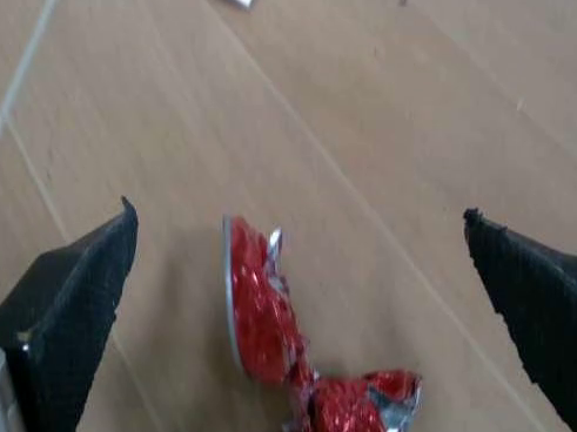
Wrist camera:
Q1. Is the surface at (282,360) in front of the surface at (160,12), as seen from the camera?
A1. yes

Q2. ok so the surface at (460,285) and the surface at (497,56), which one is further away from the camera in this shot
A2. surface at (497,56)

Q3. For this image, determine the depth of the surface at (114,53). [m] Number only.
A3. 0.259

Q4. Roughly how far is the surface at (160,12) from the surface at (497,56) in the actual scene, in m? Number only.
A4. 0.265

